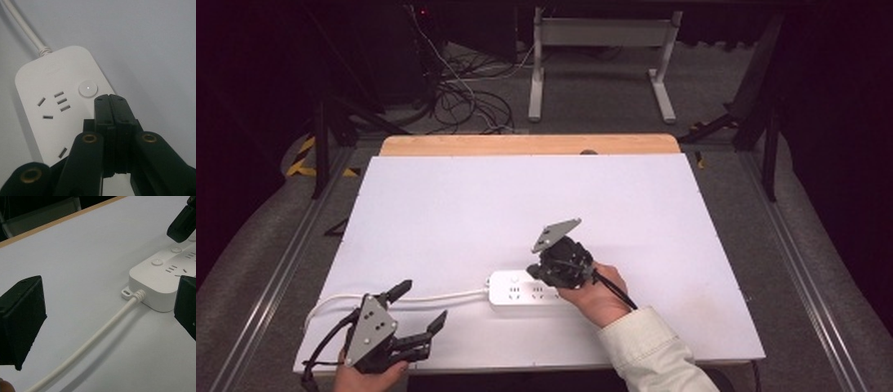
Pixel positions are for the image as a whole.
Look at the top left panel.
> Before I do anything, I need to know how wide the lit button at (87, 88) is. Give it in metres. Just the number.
0.015
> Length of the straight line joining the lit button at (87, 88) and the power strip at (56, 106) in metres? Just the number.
0.028
